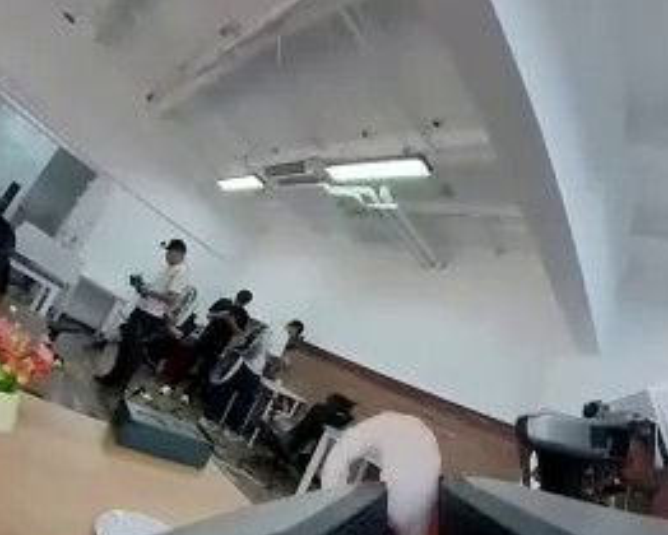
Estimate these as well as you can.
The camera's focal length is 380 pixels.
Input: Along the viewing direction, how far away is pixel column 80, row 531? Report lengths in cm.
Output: 46.6
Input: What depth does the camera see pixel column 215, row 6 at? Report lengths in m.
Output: 3.361
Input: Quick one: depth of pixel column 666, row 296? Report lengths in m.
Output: 2.436
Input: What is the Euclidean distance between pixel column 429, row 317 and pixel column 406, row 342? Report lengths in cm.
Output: 37.4
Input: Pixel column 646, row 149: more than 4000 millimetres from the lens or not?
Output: Nope
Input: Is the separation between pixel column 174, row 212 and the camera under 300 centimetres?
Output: Nope
